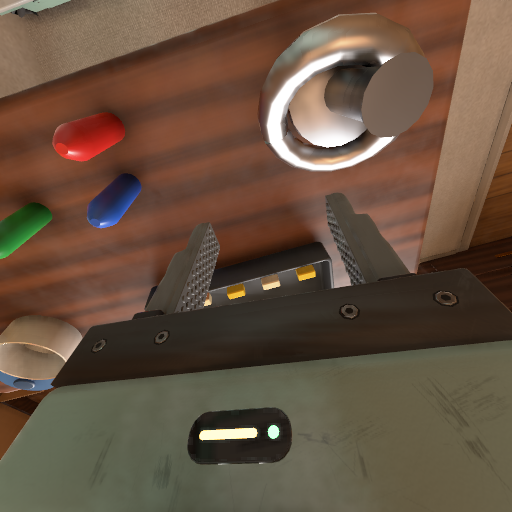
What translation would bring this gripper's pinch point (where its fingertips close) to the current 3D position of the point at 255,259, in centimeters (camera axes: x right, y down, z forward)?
(-0.9, 2.6, 21.7)

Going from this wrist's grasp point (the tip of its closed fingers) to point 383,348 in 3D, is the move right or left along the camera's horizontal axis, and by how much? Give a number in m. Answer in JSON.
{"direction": "right", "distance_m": 0.018}

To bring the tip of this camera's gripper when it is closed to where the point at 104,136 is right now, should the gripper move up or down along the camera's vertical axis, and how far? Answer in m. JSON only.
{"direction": "up", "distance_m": 0.084}

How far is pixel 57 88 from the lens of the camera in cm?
23.0

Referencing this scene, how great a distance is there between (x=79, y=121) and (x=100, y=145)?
0.068ft

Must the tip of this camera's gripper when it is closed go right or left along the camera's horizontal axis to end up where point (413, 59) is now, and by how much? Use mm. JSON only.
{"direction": "right", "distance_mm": 61}

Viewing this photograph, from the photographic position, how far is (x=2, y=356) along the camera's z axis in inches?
15.63

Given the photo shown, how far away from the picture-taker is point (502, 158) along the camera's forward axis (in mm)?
1154

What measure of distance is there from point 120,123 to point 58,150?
3.55 inches

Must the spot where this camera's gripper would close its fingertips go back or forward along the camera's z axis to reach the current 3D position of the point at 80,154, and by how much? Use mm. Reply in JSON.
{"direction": "forward", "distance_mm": 35}

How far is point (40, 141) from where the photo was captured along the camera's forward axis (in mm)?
252

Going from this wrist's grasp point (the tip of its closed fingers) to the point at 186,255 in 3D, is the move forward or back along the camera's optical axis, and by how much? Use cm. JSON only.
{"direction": "back", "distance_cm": 2.7}

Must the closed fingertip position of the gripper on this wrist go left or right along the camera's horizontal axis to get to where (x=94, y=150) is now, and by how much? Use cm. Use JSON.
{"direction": "left", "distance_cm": 14.0}

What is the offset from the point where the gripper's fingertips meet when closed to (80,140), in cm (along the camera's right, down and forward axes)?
(-14.1, -6.7, 3.2)

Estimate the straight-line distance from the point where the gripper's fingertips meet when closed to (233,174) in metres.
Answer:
0.166

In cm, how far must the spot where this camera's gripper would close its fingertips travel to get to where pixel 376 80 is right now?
8.6

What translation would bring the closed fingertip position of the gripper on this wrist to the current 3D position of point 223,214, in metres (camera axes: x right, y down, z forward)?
(-0.052, -0.035, 0.173)

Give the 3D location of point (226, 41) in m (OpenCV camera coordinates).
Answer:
(-0.027, -0.197, 0.221)

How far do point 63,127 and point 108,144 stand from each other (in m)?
0.042

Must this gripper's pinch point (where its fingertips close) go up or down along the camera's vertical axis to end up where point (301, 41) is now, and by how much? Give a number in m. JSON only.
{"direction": "up", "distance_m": 0.098}
